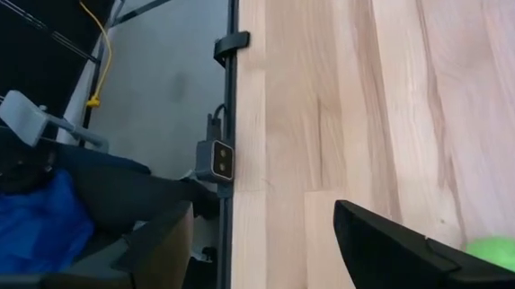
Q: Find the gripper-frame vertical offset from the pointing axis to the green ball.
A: down 81 mm
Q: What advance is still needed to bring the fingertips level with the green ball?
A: roughly 84 mm
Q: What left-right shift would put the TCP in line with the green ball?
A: right 187 mm
